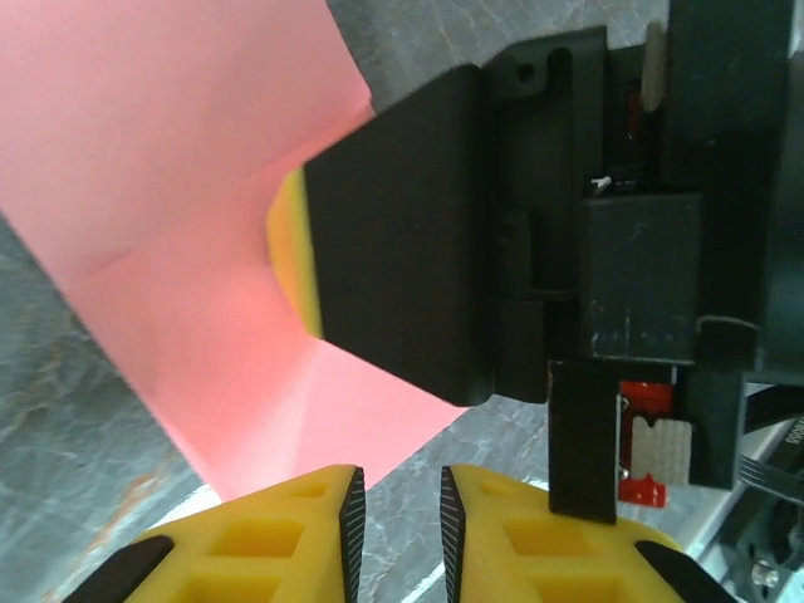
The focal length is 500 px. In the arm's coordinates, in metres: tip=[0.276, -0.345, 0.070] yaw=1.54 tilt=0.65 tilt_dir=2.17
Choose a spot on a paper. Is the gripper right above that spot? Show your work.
Paper: pixel (157, 119)
Spot straight below the gripper: (299, 410)
Offset right in the picture ≈ -0.033 m
Offset up in the picture ≈ 0.077 m
Picture right, in the arm's axes = (cos(yaw), sin(yaw)) = (cos(1.54), sin(1.54)) = (0.031, 1.000)
Picture up, in the arm's axes = (-sin(yaw), cos(yaw)) = (-1.000, 0.031)
Move = offset right · picture right + offset up · picture up = -0.033 · (0.031, 1.000) + 0.077 · (-1.000, 0.031) = (-0.078, -0.031) m
New position = tip + move = (0.276, -0.345) + (-0.078, -0.031) = (0.198, -0.376) m
Distance to move = √((-0.078)² + (-0.031)²) = 0.084 m
Lined up (within 0.02 m)? 0.084 ≥ 0.02, so no
